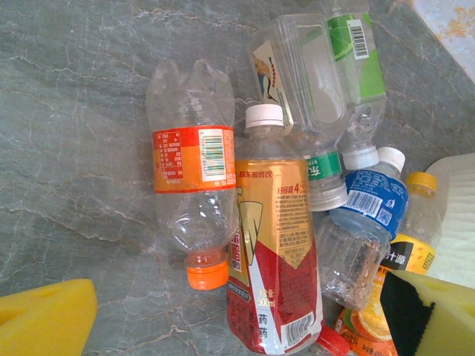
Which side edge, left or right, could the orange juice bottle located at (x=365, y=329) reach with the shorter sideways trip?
right
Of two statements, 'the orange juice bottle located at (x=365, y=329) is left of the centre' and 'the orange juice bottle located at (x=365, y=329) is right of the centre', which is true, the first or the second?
the second
